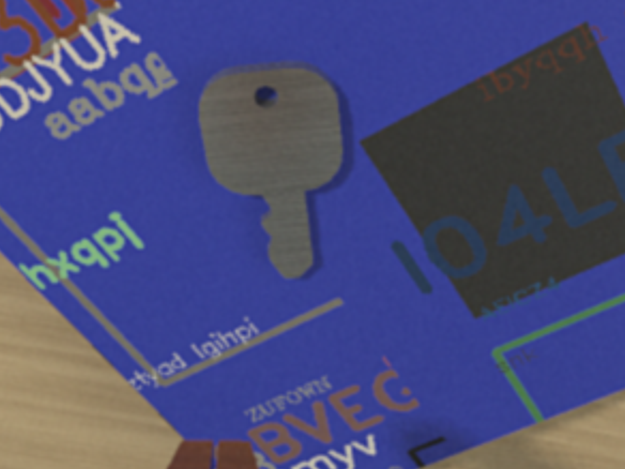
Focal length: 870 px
Prompt: Distance of point (78, 110) from the lens in cm?
Response: It's roughly 14.8 cm from the lens.

Prompt: Report the depth value at the key @ (275, 146). Use cm.
Response: Around 14.9 cm.

Prompt: how far away is point (300, 106) from the camera in this shot
Use cm.
Response: Maybe 14.5 cm.

Prompt: Who's farther from the camera here, point (161, 335) or point (591, 133)?
Response: The more distant is point (161, 335).

